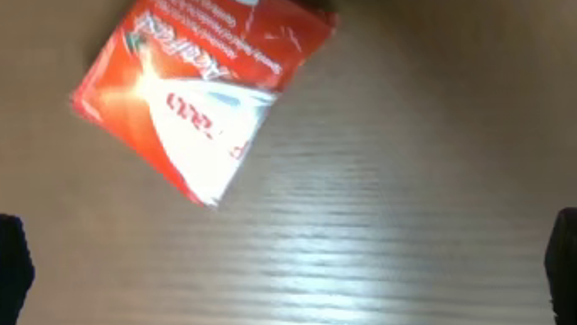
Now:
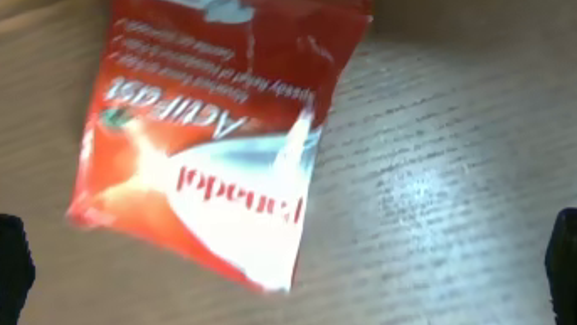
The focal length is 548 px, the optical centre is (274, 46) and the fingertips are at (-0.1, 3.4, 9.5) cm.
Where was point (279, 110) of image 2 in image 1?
[254, 72]
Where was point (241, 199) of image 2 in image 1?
[205, 130]
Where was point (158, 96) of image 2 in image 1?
[173, 36]
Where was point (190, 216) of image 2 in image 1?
[163, 131]
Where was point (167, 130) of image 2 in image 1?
[169, 61]
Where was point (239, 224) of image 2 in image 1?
[197, 147]
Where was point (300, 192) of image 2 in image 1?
[248, 136]
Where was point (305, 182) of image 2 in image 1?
[253, 130]
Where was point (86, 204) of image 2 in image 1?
[87, 97]
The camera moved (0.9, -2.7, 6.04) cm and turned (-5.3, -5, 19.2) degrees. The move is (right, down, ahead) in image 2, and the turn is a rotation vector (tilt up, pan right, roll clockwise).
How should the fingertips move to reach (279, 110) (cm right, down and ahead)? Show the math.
Match in image 1: (254, 72)
Lens distortion: small
Without the rotation = (254, 72) rotated by (5.3, 5, -19.2) degrees = (302, 19)
Parallax in y = 19 - 110 = -91 px
Pixels from centre = 19 - 46 = -27 px
Depth = (focal length * move down - pixels from centre * move ahead) / parallax = (548 * (-2.7) - (-27) * 6.04) / (-91) = (-1479.6 - (-163.08)) / (-91) = -1316.52 / (-91) = 14.5 cm
Right of the camera = (x - centre x) * depth / focal length = (279 - 274) * 14.5 / 548 = 0.1 cm
Down from the camera = (y - centre y) * depth / focal length = (110 - 46) * 14.5 / 548 = 1.7 cm
Offset = (right, down, depth) - fingertips = (0.1, 1.7, 14.5) - (-0.1, 3.4, 9.5) = (0.2, -1.7, 5.0) cm
Would closing now pinch that exact spot? no
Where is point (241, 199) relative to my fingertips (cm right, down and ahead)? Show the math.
Match in image 1: (205, 130)
Lens distortion: small
Without the rotation = (205, 130) rotated by (5.3, 5, -19.2) degrees = (275, 89)
Parallax in y = 89 - 199 = -110 px
Pixels from centre = 89 - 46 = 43 px
Depth = (focal length * move down - pixels from centre * move ahead) / parallax = (548 * (-2.7) - 43 * 6.04) / (-110) = (-1479.6 - 259.72) / (-110) = -1739.32 / (-110) = 15.8 cm
Right of the camera = (x - centre x) * depth / focal length = (241 - 274) * 15.8 / 548 = -1.0 cm
Down from the camera = (y - centre y) * depth / focal length = (199 - 46) * 15.8 / 548 = 4.4 cm
Offset = (right, down, depth) - fingertips = (-1.0, 4.4, 15.8) - (-0.1, 3.4, 9.5) = (-0.9, 1.0, 6.3) cm
Would closing now pinch that exact spot? no
